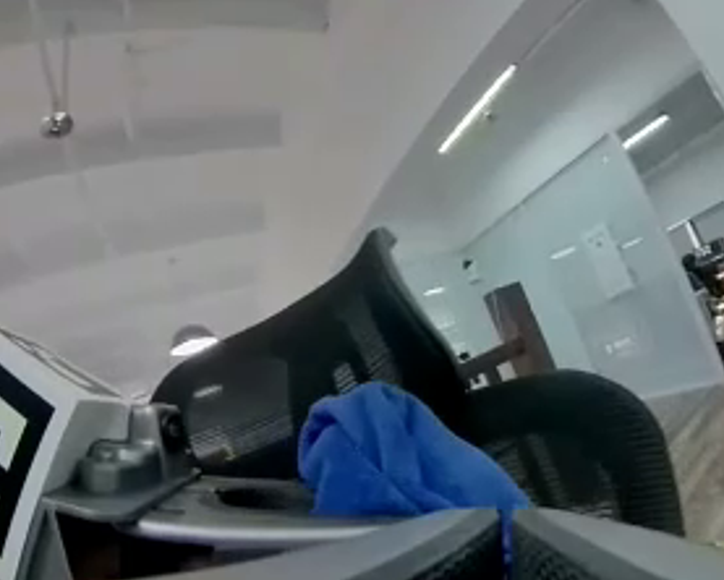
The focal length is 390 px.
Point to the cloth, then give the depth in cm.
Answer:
(380, 450), 15.3 cm

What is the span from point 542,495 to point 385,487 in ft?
0.44

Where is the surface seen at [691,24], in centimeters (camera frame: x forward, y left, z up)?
(73.0, -83.0, 78.4)

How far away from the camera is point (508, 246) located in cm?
405.9

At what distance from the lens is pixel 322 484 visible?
0.16 metres

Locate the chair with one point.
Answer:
(314, 343)

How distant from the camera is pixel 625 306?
2.87m

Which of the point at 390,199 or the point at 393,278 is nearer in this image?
the point at 393,278

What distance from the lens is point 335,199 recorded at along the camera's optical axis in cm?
303.0

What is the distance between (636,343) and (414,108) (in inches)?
105.12

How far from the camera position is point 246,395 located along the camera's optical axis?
1.248 feet

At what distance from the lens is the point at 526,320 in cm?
171.4

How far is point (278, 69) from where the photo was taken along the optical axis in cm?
310.2

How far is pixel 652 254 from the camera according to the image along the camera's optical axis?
2.57m

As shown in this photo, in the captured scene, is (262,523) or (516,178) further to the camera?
(516,178)

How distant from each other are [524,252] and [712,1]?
3322 mm

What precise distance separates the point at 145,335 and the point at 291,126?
367.0 cm

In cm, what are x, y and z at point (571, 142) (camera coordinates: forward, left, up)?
(303.3, -174.4, 135.4)

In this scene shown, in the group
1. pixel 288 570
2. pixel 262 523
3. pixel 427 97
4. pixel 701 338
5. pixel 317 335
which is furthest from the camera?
pixel 701 338
